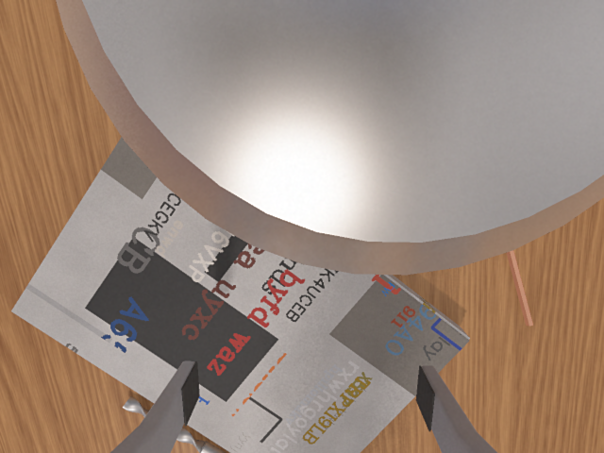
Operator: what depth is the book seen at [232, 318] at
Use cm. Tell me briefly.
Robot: About 16.0 cm.
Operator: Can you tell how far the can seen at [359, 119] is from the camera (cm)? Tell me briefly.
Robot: Roughly 2.4 cm from the viewpoint.
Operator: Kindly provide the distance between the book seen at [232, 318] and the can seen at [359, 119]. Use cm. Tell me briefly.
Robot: It's about 15.0 cm.
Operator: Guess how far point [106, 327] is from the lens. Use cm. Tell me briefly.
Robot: It's about 16.2 cm away.
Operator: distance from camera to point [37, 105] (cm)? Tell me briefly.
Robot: Depth: 15.3 cm.
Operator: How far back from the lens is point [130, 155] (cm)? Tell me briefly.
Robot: Roughly 14.5 cm.
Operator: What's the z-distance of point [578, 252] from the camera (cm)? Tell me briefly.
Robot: I'd estimate 16.2 cm.
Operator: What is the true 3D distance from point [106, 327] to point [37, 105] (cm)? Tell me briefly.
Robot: About 10.6 cm.
